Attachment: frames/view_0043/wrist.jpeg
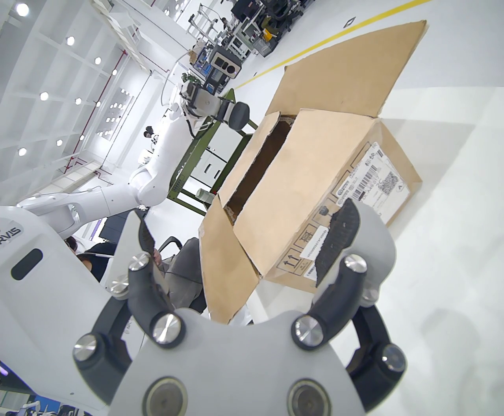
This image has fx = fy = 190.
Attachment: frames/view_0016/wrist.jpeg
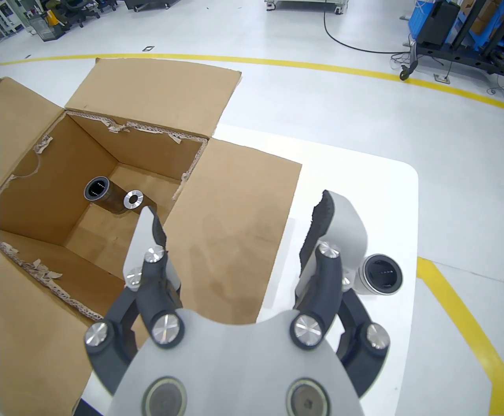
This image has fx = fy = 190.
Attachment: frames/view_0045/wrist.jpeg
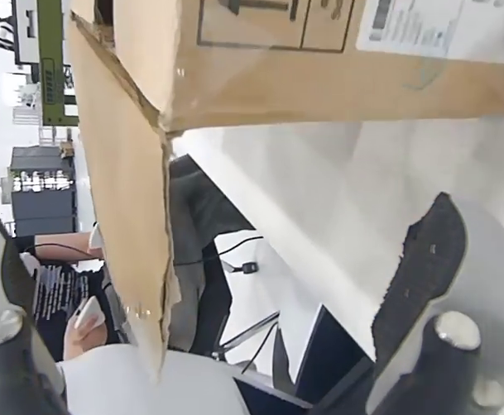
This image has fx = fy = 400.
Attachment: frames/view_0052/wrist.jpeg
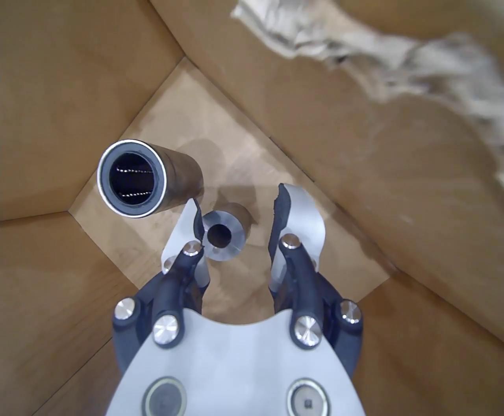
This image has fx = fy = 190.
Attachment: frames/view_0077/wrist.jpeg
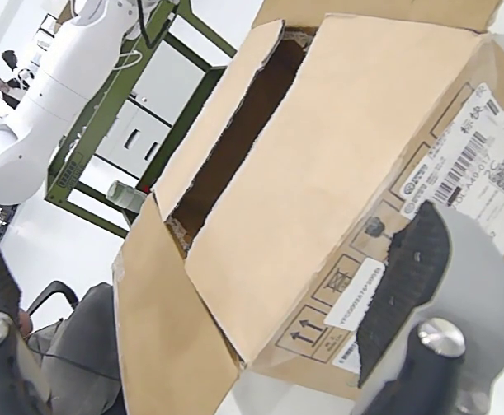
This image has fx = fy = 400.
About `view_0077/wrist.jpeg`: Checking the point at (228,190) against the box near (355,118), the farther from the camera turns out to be the point at (228,190).
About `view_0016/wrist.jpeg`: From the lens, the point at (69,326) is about 0.16 metres away.
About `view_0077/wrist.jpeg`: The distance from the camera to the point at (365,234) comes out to 0.23 metres.
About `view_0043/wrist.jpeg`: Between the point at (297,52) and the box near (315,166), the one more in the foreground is the box near (315,166).
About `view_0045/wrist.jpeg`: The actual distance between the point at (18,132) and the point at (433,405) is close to 6.52 metres.
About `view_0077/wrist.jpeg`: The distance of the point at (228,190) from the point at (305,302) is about 0.13 metres.
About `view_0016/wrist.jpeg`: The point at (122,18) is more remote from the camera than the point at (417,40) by 1.68 metres.
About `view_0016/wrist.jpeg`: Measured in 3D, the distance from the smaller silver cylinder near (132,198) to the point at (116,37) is 3.60 metres.
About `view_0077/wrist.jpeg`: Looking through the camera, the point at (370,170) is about 0.23 metres away.
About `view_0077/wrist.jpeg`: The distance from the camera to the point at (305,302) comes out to 0.23 metres.
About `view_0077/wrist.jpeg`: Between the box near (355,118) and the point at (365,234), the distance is 0.08 metres.
